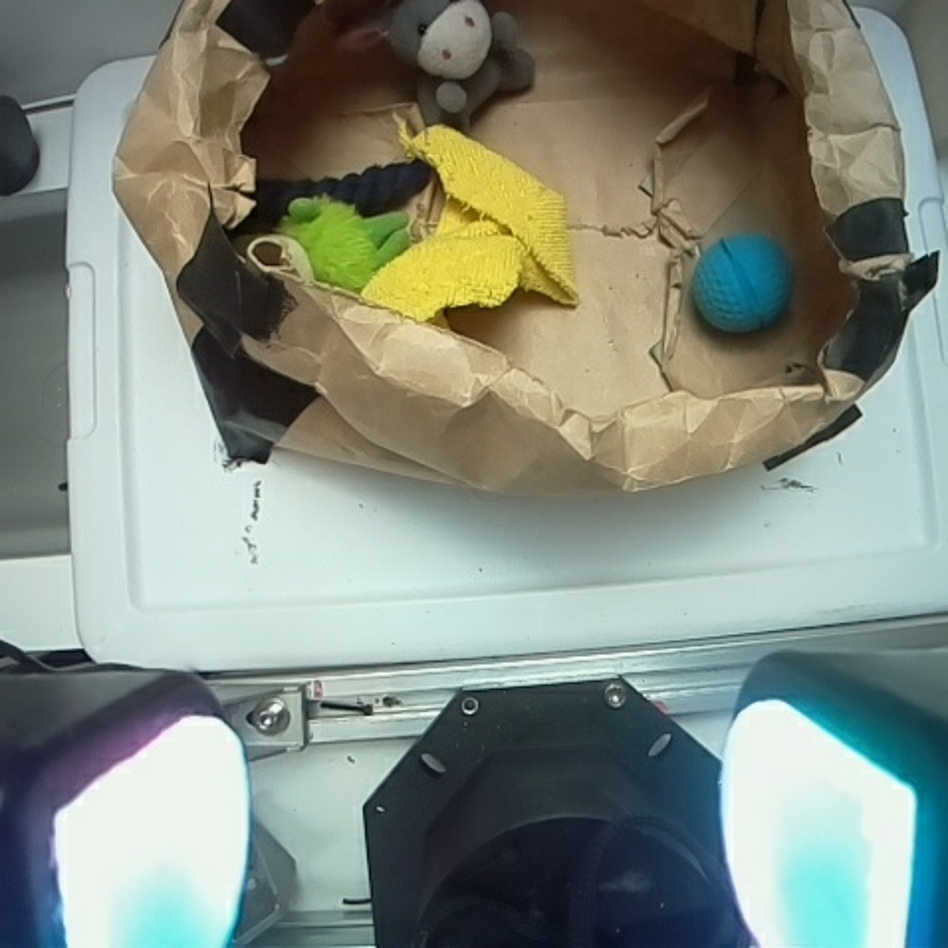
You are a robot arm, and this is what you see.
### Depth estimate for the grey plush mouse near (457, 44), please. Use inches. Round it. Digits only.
10

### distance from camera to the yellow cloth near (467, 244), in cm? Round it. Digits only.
26

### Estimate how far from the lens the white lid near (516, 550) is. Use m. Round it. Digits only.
0.29

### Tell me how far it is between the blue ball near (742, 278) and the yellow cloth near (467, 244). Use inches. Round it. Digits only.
4

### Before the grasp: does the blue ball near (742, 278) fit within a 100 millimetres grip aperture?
yes

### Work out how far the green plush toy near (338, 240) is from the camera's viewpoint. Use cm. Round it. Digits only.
27

